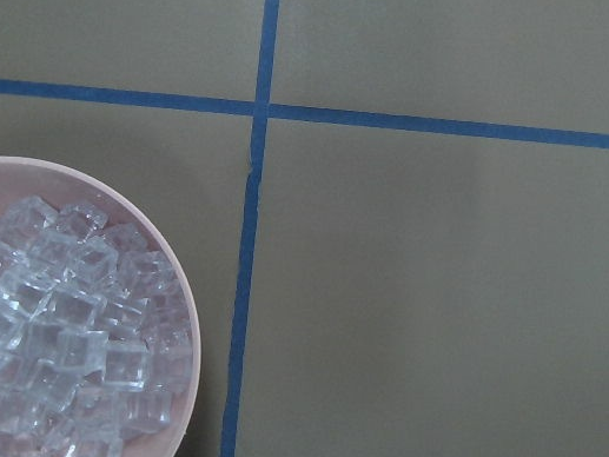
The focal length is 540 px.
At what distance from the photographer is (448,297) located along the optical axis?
14.67 inches

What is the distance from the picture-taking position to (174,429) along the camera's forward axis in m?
0.296

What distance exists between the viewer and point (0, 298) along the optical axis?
1.025 ft

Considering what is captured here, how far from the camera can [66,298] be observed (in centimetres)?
31.4

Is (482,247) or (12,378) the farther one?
(482,247)

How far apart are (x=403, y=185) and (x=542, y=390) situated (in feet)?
0.556

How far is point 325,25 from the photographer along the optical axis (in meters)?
0.386

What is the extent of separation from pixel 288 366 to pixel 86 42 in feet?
0.868

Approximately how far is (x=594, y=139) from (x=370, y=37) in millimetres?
173

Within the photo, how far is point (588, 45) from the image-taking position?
386 millimetres

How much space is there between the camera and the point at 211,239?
374 millimetres

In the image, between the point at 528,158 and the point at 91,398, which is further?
the point at 528,158

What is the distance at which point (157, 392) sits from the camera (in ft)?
1.030

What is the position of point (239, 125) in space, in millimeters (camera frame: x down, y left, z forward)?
(-72, 45, 381)

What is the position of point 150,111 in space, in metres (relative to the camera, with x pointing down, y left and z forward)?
(-0.081, 0.107, 0.381)

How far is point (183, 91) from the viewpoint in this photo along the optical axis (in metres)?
0.382

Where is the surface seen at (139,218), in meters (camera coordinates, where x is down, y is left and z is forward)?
(-0.005, 0.084, 0.278)

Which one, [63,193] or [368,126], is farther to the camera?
[368,126]

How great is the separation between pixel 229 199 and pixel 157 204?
0.049 meters

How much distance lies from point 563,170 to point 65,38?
360mm

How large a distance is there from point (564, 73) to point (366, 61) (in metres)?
0.140
